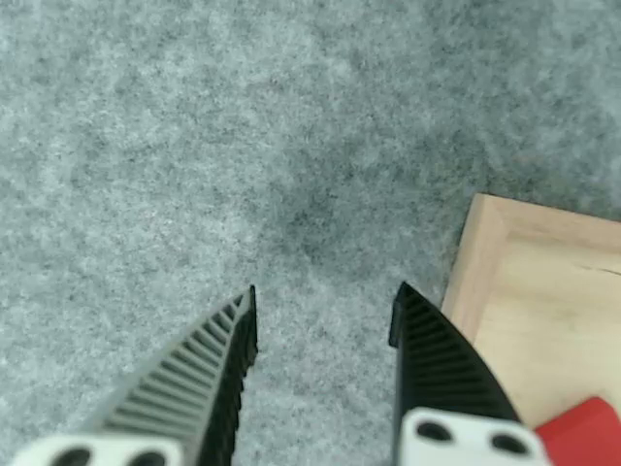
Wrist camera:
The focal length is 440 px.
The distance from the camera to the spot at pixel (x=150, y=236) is 13.3cm.
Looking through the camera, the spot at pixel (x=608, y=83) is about 12.8cm away.
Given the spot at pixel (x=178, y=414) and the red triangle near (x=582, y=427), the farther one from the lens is the red triangle near (x=582, y=427).
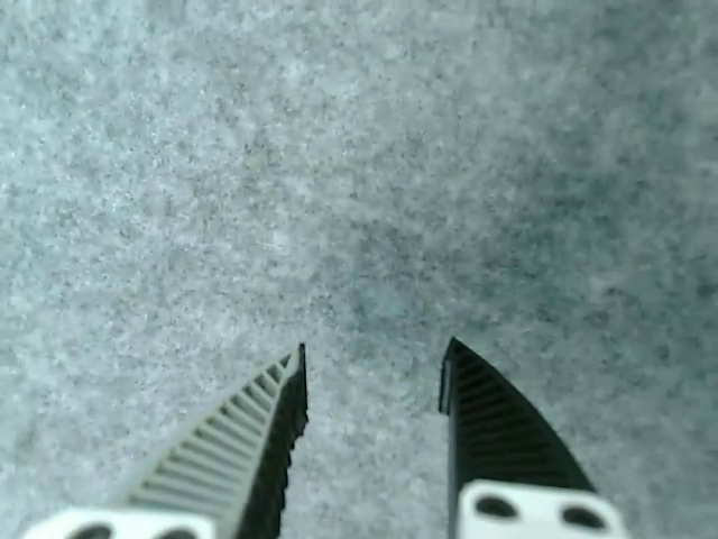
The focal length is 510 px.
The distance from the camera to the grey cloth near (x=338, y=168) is 12.7cm.
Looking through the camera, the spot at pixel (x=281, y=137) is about 12.8cm away.
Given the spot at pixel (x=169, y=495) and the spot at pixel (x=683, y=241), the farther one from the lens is the spot at pixel (x=683, y=241).
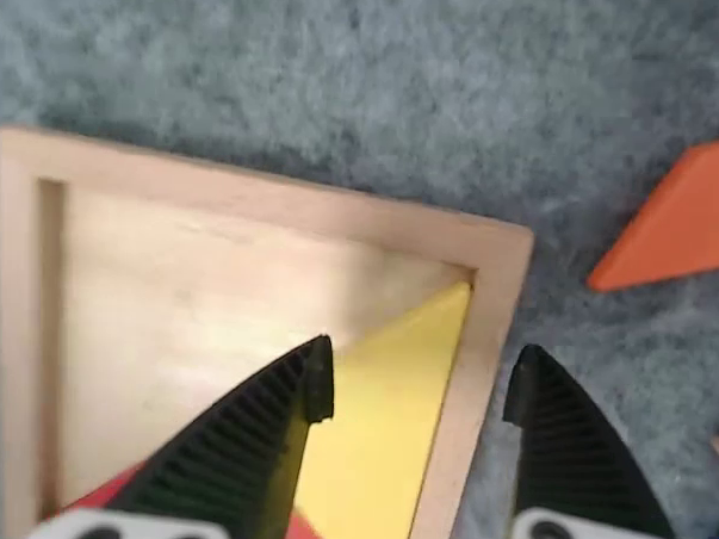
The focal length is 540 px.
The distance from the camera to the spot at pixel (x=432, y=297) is 13.1cm.
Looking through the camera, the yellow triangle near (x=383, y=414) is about 13.6cm away.
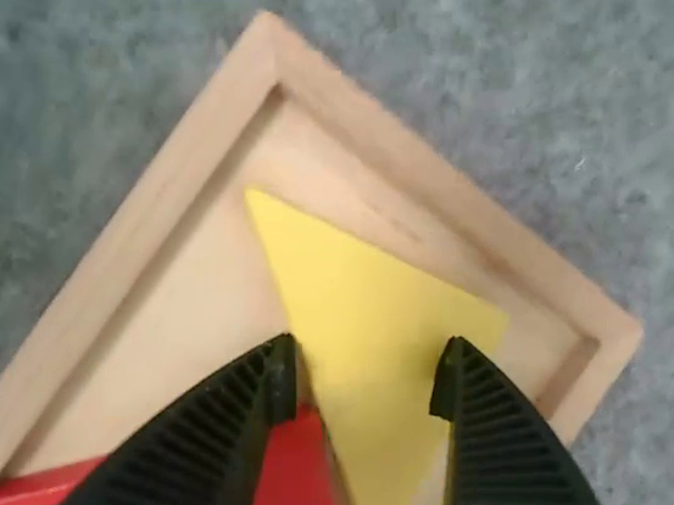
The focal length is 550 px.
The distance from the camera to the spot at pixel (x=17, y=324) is 11.6cm.
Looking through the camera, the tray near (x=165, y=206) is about 11.6cm away.
